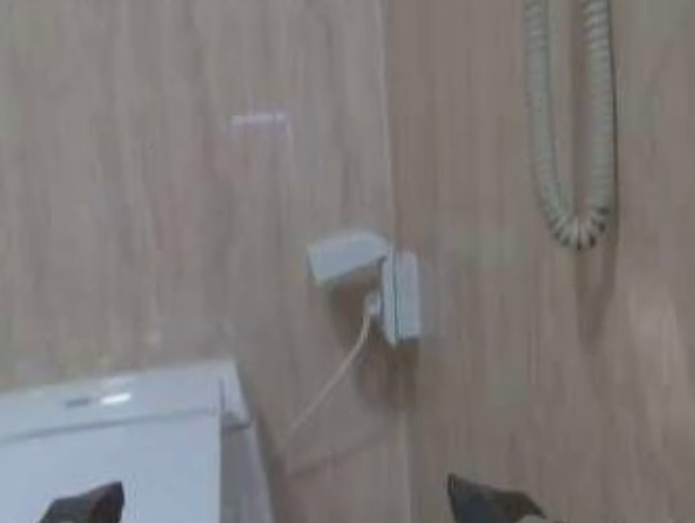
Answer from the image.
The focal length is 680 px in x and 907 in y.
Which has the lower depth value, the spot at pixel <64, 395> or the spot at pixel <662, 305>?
the spot at pixel <662, 305>
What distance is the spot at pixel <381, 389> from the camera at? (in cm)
113.8 centimeters, roughly.
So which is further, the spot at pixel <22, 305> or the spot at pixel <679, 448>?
Looks like the spot at pixel <22, 305>.
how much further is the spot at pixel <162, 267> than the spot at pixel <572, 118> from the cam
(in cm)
51.1 centimeters farther.
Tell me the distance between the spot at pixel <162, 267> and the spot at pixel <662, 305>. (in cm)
It's about 80.6 centimeters.
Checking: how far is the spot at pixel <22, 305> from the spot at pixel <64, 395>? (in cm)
About 24.2 centimeters.
